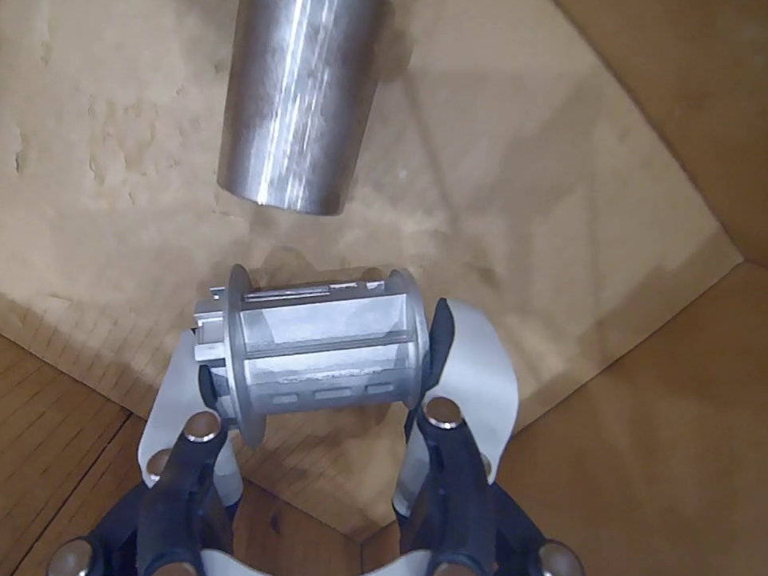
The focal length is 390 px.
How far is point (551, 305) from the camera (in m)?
0.149
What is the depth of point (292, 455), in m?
0.188
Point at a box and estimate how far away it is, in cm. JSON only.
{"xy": [632, 49], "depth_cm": 9.3}
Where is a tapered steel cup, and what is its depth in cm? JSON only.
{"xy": [300, 90], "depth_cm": 9.1}
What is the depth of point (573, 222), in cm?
13.4
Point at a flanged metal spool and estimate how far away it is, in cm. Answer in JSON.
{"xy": [312, 336], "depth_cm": 10.5}
